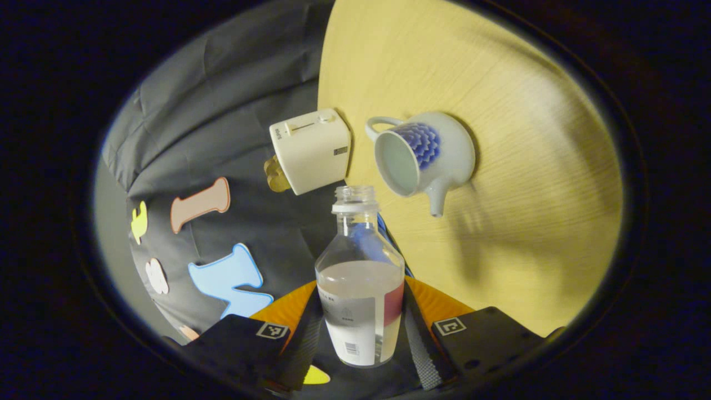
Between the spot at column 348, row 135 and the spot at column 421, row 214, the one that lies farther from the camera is the spot at column 348, row 135.
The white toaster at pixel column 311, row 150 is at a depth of thirty-three centimetres.
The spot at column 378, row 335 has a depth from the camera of ten centimetres.
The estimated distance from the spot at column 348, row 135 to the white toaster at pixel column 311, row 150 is eight centimetres.
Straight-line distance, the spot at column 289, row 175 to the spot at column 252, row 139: thirty-eight centimetres.
